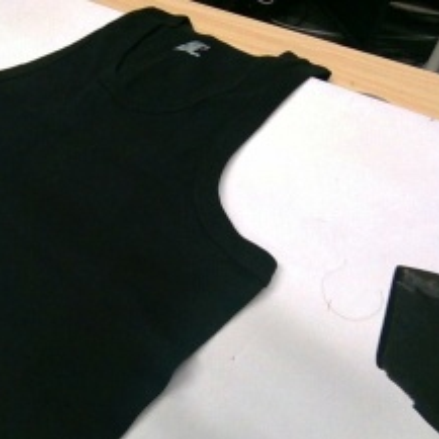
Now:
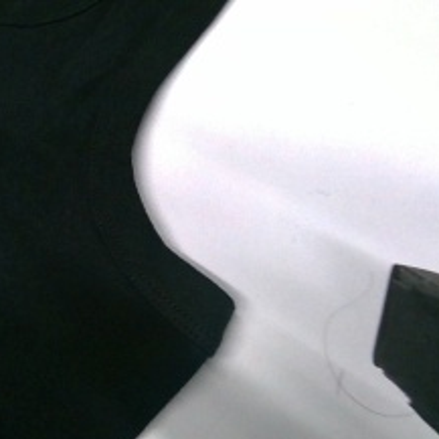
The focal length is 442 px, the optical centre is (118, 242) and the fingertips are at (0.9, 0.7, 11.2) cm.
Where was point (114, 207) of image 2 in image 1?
[210, 213]
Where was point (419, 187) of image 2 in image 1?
[374, 221]
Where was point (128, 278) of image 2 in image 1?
[220, 247]
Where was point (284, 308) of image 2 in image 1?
[299, 270]
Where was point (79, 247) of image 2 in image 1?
[191, 231]
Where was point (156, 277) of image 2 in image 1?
[235, 248]
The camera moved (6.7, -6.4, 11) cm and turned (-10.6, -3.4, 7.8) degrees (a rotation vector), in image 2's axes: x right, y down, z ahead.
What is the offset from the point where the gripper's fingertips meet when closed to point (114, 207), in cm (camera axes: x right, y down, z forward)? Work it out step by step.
In image 1: (210, 213)
Lens distortion: small
Without the rotation = (210, 213) rotated by (10.6, 3.4, -7.8) degrees = (230, 113)
Shift in x = 230 - 114 = 116 px
Pixels from centre = 230 - 118 = 112 px
Depth = (focal length * move right - pixels from centre * move ahead) / shift = (442 * 6.7 - 112 * 11) / 116 = (2961.4 - 1232) / 116 = 1729.4 / 116 = 14.9 cm
Right of the camera = (x - centre x) * depth / focal length = (114 - 118) * 14.9 / 442 = -0.1 cm
Down from the camera = (y - centre y) * depth / focal length = (207 - 242) * 14.9 / 442 = -1.2 cm
Offset = (right, down, depth) - fingertips = (-0.1, -1.2, 14.9) - (0.9, 0.7, 11.2) = (-1.0, -1.9, 3.7) cm
Is that point where the fingertips would close? no
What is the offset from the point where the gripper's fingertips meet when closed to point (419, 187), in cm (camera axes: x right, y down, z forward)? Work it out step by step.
In image 1: (374, 221)
Lens distortion: small
Without the rotation = (374, 221) rotated by (10.6, 3.4, -7.8) degrees = (409, 96)
Shift in y = 96 - 187 = -91 px
Pixels from centre = 96 - 242 = -146 px
Depth = (focal length * move down - pixels from centre * move ahead) / shift = (442 * (-6.4) - (-146) * 11) / (-91) = (-2828.8 - (-1606)) / (-91) = -1222.8 / (-91) = 13.4 cm
Right of the camera = (x - centre x) * depth / focal length = (419 - 118) * 13.4 / 442 = 9.1 cm
Down from the camera = (y - centre y) * depth / focal length = (187 - 242) * 13.4 / 442 = -1.7 cm
Offset = (right, down, depth) - fingertips = (9.1, -1.7, 13.4) - (0.9, 0.7, 11.2) = (8.2, -2.4, 2.2) cm
Is that point where the fingertips would close? no
